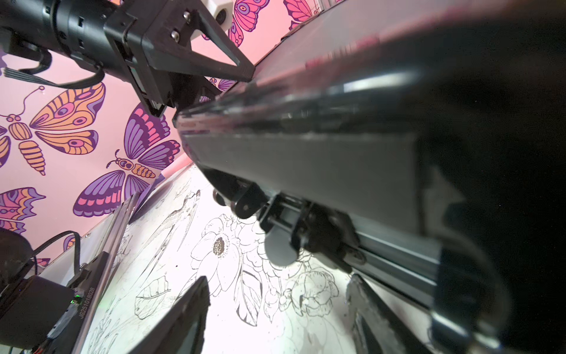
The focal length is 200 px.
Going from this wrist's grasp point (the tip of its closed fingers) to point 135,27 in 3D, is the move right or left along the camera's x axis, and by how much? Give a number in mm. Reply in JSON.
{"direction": "left", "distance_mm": 101}

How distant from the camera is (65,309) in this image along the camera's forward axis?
0.849 ft

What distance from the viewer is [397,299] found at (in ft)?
0.35

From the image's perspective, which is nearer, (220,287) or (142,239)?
(220,287)

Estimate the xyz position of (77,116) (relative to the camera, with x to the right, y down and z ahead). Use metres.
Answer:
(-0.451, -0.120, 0.449)

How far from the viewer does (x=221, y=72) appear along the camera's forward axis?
168 millimetres

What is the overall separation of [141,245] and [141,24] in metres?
0.29

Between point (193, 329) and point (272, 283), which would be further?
point (272, 283)

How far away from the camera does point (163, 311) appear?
0.636 feet

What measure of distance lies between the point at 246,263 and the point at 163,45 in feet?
0.57

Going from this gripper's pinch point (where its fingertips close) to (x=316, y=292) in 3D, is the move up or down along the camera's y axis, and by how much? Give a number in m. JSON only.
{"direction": "down", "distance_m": 0.023}

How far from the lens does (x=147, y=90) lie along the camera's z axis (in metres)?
0.17

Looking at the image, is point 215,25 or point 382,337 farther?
point 215,25

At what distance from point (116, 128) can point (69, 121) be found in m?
0.08

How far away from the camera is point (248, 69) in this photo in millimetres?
181

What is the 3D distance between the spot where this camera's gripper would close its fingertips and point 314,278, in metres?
0.05

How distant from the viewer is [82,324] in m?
0.25

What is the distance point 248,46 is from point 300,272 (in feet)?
1.87

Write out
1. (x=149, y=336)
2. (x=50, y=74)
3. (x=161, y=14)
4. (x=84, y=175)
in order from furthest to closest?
(x=84, y=175) > (x=50, y=74) > (x=161, y=14) > (x=149, y=336)

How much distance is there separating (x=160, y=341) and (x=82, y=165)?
0.61m

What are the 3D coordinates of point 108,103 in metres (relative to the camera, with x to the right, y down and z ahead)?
(-0.394, -0.151, 0.464)

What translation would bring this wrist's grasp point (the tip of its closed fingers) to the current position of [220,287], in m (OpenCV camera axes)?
(-0.051, 0.044, 0.081)

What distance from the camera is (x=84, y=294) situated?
281 millimetres

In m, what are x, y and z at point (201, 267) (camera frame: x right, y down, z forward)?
(-0.079, 0.091, 0.207)

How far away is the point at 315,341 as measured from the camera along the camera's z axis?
0.375ft

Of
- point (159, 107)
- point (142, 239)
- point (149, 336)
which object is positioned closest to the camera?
point (149, 336)
